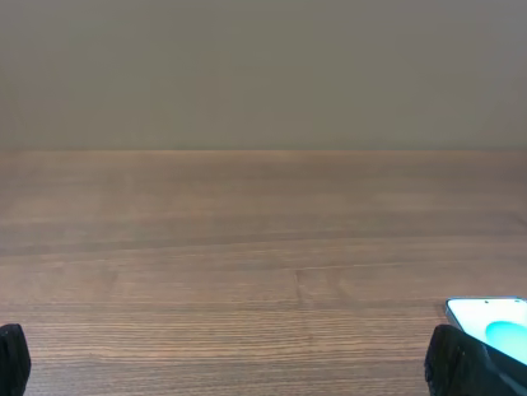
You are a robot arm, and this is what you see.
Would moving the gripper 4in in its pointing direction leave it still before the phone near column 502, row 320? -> Yes.
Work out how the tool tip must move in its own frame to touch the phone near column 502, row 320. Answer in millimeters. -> 214 right, then 158 down, then 180 forward
